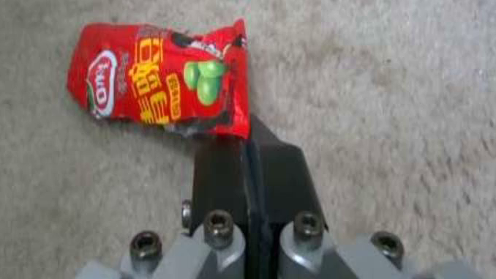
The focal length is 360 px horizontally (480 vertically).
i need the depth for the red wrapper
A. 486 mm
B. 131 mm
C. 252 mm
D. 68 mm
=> B. 131 mm
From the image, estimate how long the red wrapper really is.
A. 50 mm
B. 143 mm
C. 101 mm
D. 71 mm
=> D. 71 mm
